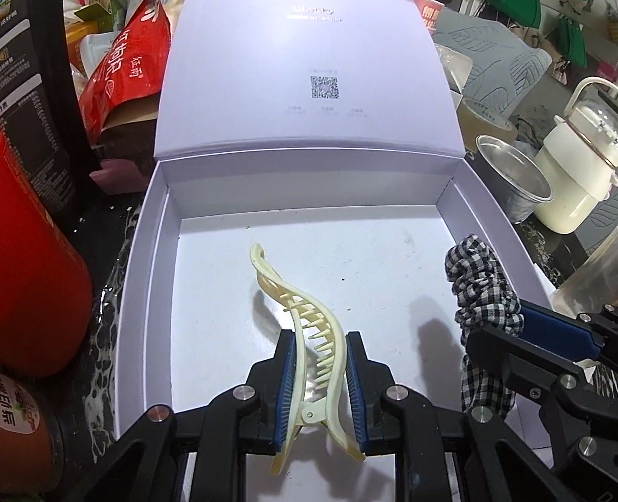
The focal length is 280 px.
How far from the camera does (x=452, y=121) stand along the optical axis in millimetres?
186

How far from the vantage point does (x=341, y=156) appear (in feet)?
0.574

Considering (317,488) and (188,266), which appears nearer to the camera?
(317,488)

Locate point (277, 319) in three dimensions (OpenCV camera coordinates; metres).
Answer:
(-0.018, 0.039, 0.158)

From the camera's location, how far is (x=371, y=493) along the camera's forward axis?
4.08 inches

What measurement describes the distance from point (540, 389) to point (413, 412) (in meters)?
0.049

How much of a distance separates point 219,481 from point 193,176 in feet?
0.541

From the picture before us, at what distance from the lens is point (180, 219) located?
188 millimetres

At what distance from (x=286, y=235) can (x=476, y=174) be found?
0.481 ft

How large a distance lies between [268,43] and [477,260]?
0.192m

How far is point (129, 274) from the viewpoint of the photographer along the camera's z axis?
107 mm

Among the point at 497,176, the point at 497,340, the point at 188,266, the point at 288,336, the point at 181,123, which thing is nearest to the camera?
the point at 497,340

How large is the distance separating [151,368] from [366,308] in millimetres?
125

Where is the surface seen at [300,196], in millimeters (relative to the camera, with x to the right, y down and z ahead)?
(-6, -38, 197)

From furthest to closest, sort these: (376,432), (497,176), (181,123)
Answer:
1. (497,176)
2. (181,123)
3. (376,432)

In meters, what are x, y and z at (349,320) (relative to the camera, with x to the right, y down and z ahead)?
(0.024, 0.041, 0.162)

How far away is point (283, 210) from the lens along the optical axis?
0.205 meters

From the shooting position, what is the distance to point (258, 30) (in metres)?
0.160

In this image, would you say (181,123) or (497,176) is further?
(497,176)

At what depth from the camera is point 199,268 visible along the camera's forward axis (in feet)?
0.563

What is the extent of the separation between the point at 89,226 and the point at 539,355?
30.1 centimetres

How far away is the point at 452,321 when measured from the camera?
0.549 feet
